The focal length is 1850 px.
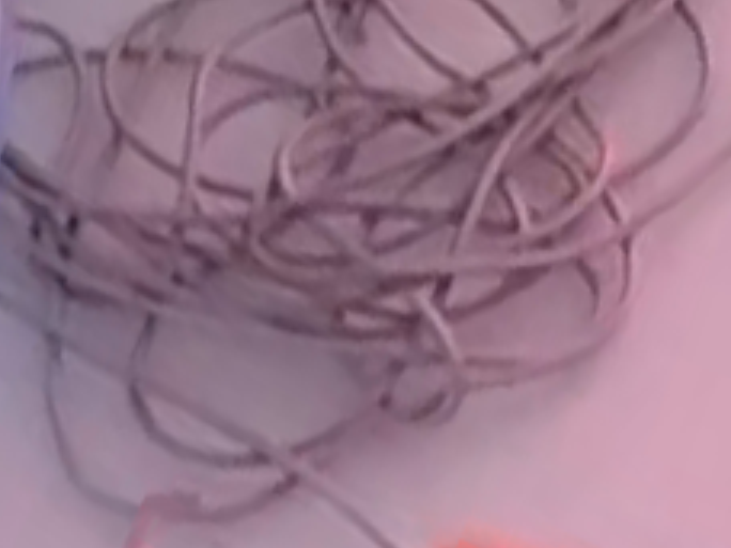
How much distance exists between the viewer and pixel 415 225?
0.468 m

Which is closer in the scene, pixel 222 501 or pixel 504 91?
pixel 222 501

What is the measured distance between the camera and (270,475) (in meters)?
0.425

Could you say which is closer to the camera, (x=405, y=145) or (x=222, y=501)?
(x=222, y=501)

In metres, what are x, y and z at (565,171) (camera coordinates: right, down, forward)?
(0.051, -0.026, 0.473)

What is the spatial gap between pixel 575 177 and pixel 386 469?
0.095 meters

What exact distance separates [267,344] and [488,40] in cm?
10.6

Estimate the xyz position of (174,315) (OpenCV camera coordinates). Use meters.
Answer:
(-0.047, 0.010, 0.455)

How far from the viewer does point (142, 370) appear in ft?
1.469

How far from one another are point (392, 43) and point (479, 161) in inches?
1.84

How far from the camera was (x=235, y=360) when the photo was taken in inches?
17.67

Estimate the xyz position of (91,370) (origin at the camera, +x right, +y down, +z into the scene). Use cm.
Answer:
(-6.6, 2.3, 44.9)

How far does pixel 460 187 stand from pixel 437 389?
65 millimetres

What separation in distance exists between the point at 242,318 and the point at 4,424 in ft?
0.204

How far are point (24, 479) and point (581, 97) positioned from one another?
6.78 inches

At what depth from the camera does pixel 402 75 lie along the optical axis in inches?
19.50

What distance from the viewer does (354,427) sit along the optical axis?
43.6 centimetres

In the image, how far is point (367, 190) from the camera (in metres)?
0.471

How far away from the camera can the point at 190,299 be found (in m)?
0.457

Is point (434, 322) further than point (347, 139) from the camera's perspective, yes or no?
No

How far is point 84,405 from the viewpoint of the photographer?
17.49 inches
